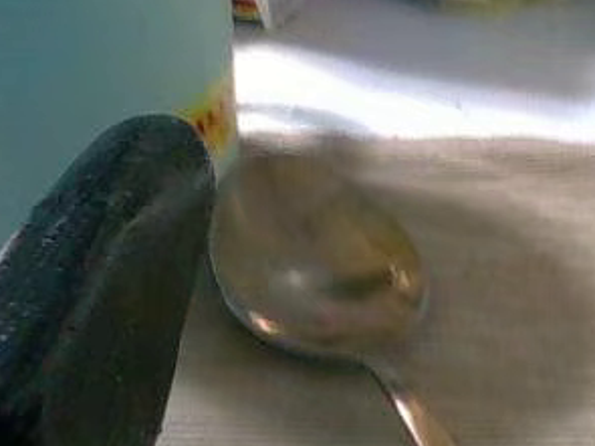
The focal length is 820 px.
1. Is the point at 487,15 less than 500 mm from the camera?
Yes
2. Is the point at 158,289 less than 160 mm from the camera?
Yes
3. Is the point at 341,192 less than 100 mm from the camera?
No
4. Is the point at 158,216 less than 200 mm from the camera?
Yes
5. Is the point at 426,366 less than 300 mm from the camera?
Yes
6. Is the point at 206,85 less than 110 mm from the camera?
No
7. please estimate depth for the point at 436,237
171 mm
